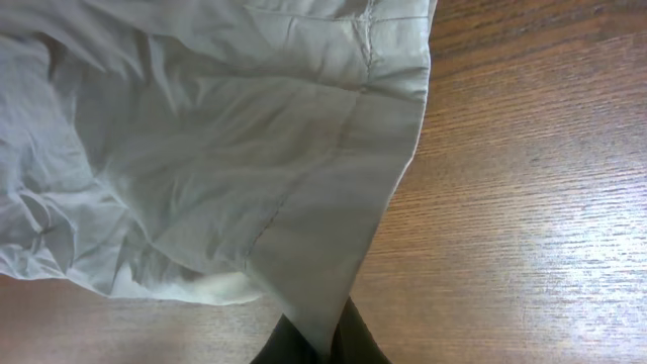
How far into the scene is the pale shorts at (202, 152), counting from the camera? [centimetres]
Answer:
roughly 21.4 centimetres
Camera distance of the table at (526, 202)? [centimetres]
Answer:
roughly 18.5 centimetres
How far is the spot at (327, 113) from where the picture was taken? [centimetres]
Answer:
roughly 19.4 centimetres
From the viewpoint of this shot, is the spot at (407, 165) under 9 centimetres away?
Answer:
no
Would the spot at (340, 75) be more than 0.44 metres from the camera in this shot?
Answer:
no
